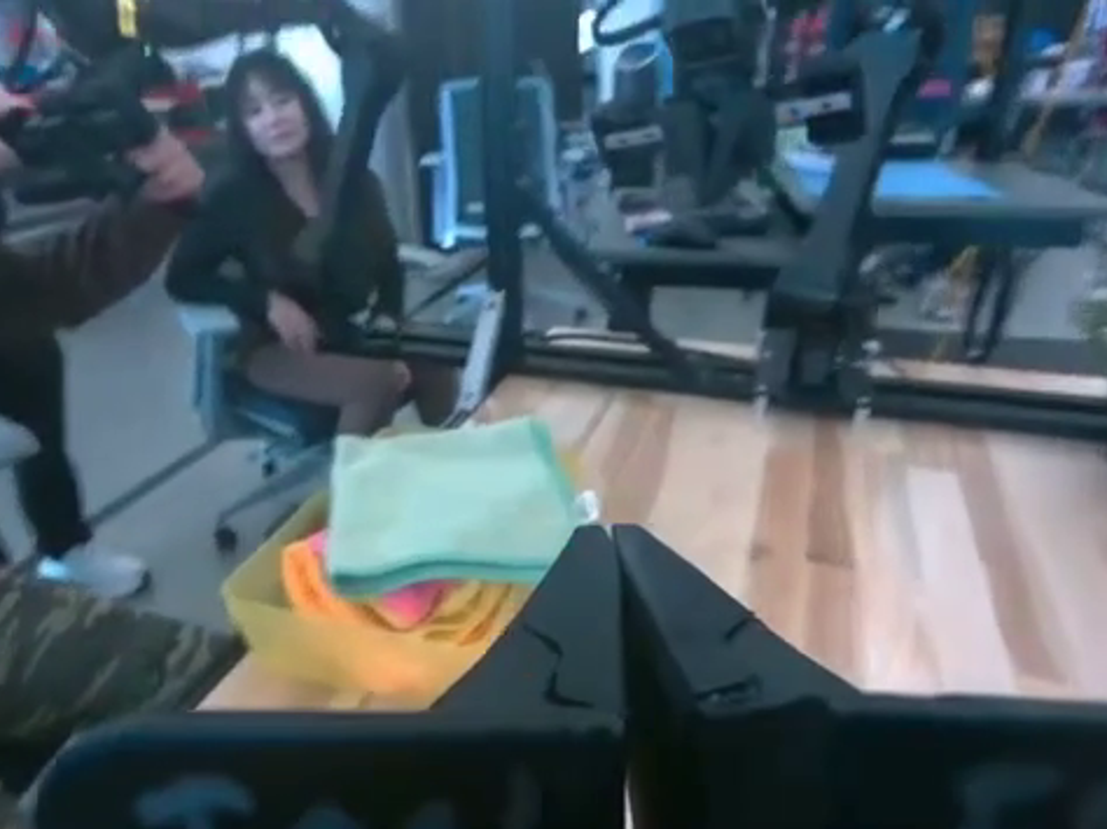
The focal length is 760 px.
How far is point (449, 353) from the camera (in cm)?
99.9
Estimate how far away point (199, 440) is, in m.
2.63
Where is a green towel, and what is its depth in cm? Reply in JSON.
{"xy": [454, 500], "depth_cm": 53.7}
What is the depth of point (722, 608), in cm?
8.0
